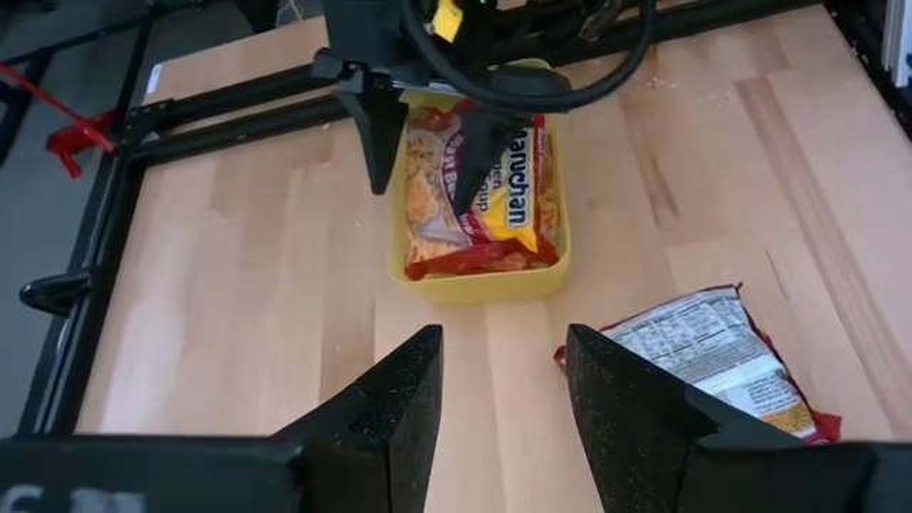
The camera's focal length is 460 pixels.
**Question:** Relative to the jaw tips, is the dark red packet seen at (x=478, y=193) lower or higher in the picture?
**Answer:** higher

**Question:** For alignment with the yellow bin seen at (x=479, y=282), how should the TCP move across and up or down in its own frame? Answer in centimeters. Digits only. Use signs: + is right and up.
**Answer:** (0.2, -6.5)

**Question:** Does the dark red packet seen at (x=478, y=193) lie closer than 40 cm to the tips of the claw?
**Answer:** yes

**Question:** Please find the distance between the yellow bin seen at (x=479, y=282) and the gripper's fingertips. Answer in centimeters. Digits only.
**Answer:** 20.2

